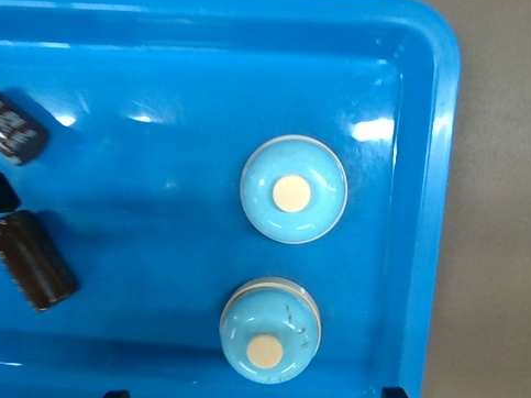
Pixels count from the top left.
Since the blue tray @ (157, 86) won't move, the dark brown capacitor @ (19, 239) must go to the right in the image to meet it.
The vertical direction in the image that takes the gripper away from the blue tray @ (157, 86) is down.
